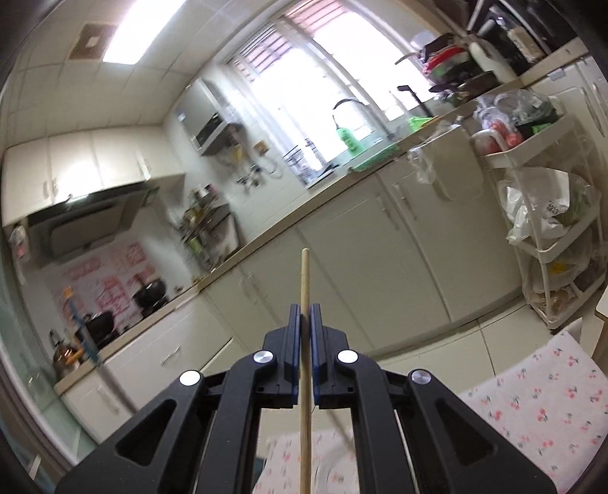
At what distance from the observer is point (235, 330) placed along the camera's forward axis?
4.235 ft

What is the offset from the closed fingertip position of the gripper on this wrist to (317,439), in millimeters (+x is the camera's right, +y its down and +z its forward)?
(18, 265, 165)

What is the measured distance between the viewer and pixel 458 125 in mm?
466

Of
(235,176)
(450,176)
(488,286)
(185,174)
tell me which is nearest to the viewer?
(450,176)

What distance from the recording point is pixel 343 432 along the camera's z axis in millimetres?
285

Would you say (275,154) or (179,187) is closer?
(275,154)

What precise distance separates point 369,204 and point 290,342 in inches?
29.71

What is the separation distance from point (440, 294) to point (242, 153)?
4.649ft

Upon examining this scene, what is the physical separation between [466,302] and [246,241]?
1451 mm

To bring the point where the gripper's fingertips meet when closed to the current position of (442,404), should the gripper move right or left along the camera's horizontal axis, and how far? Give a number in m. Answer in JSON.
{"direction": "right", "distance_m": 0.039}

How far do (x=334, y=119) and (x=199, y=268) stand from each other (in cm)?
149.1

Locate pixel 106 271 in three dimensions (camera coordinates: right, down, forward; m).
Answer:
(-1.439, 0.118, 1.226)

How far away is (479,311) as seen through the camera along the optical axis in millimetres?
745

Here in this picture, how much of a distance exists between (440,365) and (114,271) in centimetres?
202.5

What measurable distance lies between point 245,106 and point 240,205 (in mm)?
721

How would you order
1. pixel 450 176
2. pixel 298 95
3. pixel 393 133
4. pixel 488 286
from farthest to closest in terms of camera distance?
pixel 298 95
pixel 393 133
pixel 488 286
pixel 450 176

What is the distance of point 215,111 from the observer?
4.109ft

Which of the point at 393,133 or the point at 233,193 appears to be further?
the point at 233,193

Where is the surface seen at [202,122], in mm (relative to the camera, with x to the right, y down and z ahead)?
(-716, -915, 1310)

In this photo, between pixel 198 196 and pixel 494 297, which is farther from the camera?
pixel 198 196

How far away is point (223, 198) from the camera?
162.4 centimetres

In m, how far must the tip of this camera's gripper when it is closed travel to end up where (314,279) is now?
0.841

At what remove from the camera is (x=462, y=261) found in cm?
70.6

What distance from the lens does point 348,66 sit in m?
1.123

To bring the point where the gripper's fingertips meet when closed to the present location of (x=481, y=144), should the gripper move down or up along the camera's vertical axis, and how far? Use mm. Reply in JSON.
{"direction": "up", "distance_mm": 343}

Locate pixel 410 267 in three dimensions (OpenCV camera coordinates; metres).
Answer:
(0.384, 0.046, 0.797)

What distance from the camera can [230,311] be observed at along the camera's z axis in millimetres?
1241
